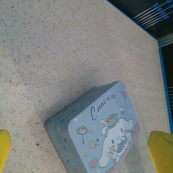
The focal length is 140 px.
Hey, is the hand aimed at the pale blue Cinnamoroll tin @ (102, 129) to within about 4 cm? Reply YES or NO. NO
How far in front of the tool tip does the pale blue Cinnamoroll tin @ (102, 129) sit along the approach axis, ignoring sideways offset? approximately 11.1 cm
